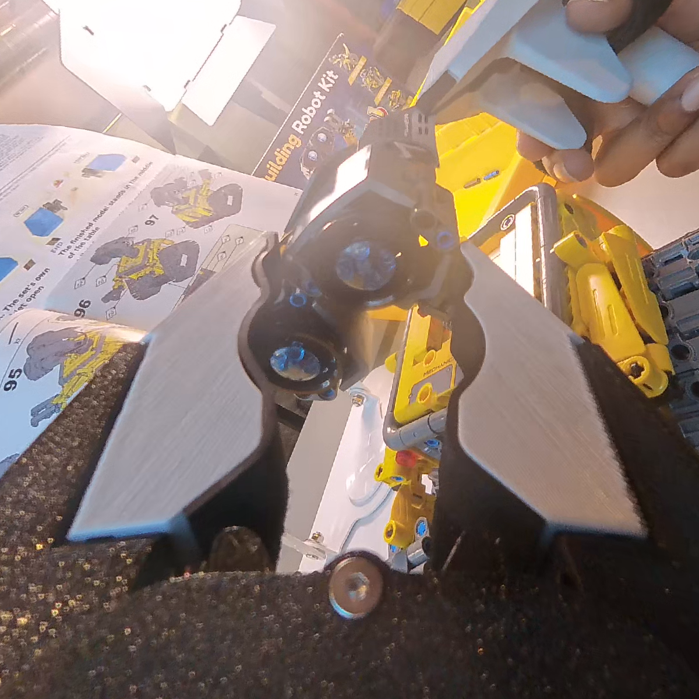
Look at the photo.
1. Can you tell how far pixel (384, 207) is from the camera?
10.9 centimetres
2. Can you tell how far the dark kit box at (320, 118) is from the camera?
63.1 centimetres
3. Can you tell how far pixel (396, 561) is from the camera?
17.7 centimetres
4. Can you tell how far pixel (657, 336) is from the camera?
12.3 centimetres
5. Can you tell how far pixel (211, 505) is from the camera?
6.9 centimetres
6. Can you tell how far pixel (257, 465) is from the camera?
7.3 centimetres
